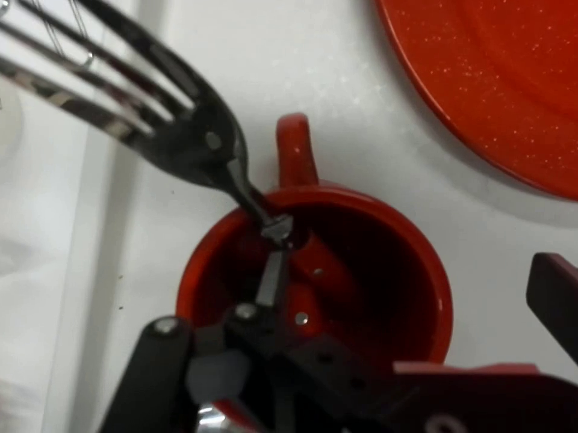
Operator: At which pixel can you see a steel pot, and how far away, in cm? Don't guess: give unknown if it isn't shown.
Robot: unknown
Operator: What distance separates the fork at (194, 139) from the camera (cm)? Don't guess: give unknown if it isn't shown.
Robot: about 13.0cm
